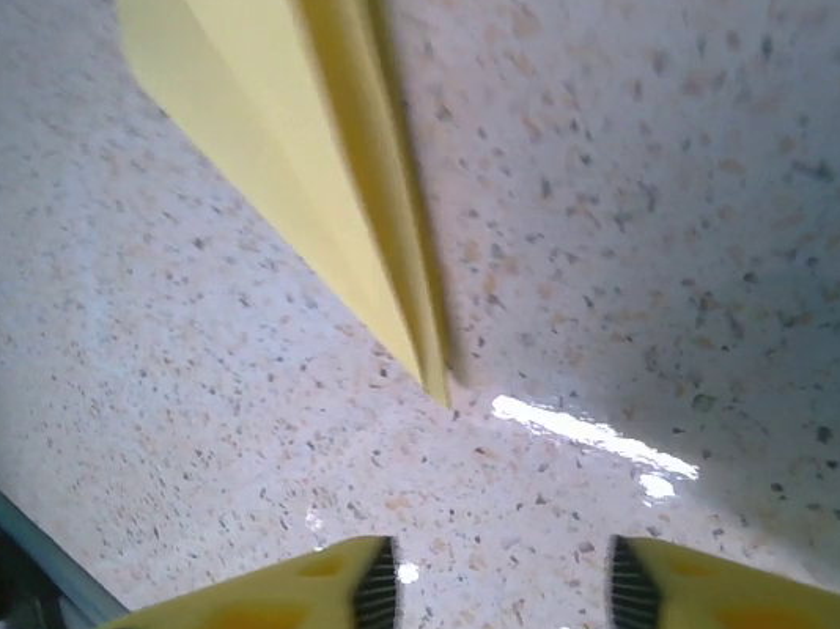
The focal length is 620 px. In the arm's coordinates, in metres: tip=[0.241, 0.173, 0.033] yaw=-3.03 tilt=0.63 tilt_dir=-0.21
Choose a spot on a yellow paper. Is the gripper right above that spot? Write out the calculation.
Yellow paper: at (258, 49)
Where the gripper would land: (593, 486)
Error right in the image ≈ -0.080 m
Error up in the image ≈ 0.084 m
Image right, in the arm's axes = (cos(yaw), sin(yaw)) = (cos(-3.03), sin(-3.03)) = (-0.994, -0.111)
Image up, in the arm's axes = (-sin(yaw), cos(yaw)) = (0.111, -0.994)
Move = error right × image right + error up × image up = -0.080 × (-0.994, -0.111) + 0.084 × (0.111, -0.994) = (0.089, -0.075) m
New position = tip + move = (0.241, 0.173) + (0.089, -0.075) = (0.330, 0.098) m
Length of the move = √(0.089² + (-0.075)²) = 0.116 m
Lined up (within 0.02 m)? 0.116 ≥ 0.02, so no
